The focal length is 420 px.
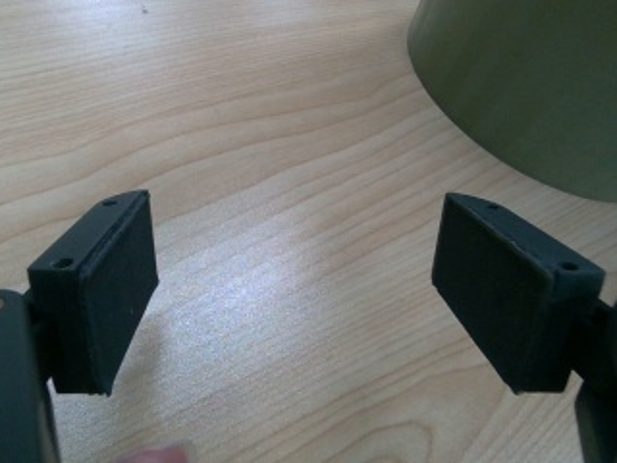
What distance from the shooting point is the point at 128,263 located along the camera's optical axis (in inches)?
3.31

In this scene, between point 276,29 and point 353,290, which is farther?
point 276,29

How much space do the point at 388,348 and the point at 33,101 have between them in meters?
0.16

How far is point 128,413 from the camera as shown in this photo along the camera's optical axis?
106 mm

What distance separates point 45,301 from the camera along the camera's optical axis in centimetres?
6.6

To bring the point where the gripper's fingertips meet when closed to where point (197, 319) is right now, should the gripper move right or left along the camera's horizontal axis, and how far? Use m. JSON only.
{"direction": "left", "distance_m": 0.029}

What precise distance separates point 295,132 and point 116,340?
121 mm

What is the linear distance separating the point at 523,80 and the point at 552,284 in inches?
5.15

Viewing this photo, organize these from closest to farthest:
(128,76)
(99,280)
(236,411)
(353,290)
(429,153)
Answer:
(99,280), (236,411), (353,290), (128,76), (429,153)

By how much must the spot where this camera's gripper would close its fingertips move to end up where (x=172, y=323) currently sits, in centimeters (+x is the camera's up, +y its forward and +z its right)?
(-3.2, 1.4, -3.6)

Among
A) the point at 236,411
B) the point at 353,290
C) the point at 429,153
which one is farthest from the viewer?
the point at 429,153

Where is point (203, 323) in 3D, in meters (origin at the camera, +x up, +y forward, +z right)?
(-0.028, 0.124, -0.032)

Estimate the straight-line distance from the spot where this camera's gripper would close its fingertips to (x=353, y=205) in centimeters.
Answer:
6.0

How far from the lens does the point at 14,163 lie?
5.28 inches

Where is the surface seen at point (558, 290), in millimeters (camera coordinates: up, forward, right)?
(-10, 74, 42)

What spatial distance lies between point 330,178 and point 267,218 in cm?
3.4

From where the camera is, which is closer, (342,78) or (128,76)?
(128,76)

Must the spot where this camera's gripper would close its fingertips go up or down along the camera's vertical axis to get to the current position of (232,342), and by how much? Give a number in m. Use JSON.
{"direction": "down", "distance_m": 0.038}

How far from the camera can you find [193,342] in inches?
4.75

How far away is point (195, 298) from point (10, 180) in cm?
7.4

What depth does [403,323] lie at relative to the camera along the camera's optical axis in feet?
0.47

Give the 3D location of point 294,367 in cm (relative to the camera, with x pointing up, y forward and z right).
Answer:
(-4.1, 12.5, -0.5)

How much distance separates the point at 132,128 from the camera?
155mm

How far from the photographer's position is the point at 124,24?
0.602 ft

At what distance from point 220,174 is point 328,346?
0.07 m

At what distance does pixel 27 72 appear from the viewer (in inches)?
6.10

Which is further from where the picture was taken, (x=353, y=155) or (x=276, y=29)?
(x=276, y=29)
